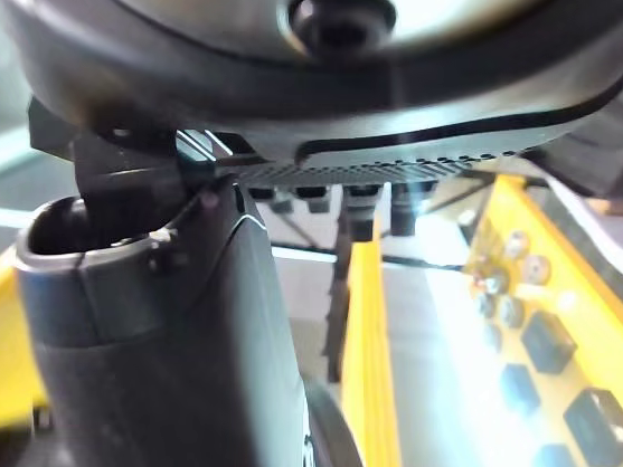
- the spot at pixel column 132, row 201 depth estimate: 0.06 meters
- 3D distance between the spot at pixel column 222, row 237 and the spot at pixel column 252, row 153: 0.02 meters
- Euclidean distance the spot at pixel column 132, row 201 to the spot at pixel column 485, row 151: 0.08 meters
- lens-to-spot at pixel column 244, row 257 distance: 0.07 meters
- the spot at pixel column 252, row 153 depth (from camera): 0.08 meters
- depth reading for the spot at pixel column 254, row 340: 0.07 meters
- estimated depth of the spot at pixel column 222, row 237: 0.07 meters
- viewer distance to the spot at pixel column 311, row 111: 0.06 meters
